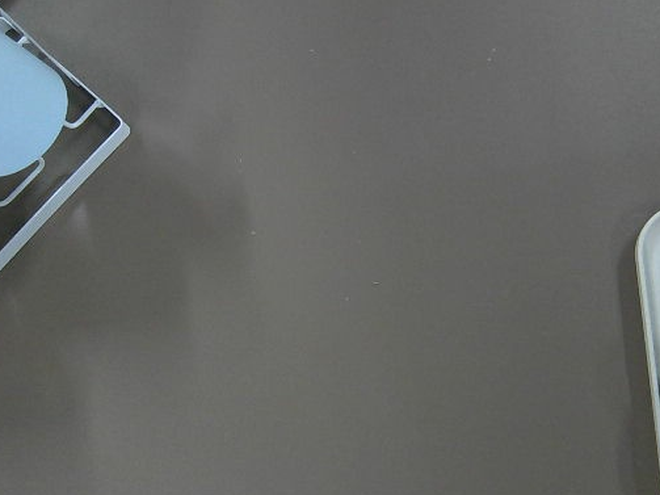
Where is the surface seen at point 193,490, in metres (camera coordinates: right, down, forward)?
(-0.086, 0.153, 0.383)

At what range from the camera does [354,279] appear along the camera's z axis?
1.321ft

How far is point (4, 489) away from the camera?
39.0 centimetres

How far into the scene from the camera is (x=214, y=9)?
448 mm

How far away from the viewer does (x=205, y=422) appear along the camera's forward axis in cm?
39.0

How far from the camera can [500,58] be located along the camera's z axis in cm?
42.7

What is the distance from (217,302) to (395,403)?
0.439 ft

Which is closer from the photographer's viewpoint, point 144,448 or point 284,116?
point 144,448

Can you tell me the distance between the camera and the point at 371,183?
41.5cm

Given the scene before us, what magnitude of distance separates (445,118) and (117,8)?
0.252m

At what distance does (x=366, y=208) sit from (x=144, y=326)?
167 millimetres

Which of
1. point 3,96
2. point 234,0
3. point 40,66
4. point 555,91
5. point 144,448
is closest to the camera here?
point 3,96

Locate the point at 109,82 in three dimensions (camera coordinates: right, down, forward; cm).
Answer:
(-15.7, -11.8, 44.2)

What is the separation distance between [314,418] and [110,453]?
132 mm

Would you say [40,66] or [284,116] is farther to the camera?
[284,116]

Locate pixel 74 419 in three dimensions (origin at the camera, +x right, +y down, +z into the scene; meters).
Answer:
(-0.166, 0.112, 0.396)

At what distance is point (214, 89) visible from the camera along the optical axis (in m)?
0.436

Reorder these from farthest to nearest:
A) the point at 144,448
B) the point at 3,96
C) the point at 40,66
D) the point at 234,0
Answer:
the point at 234,0 → the point at 144,448 → the point at 40,66 → the point at 3,96

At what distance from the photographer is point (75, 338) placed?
40.7cm

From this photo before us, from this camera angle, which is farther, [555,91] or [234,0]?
[234,0]

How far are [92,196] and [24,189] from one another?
48mm

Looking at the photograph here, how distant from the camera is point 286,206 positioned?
415 mm
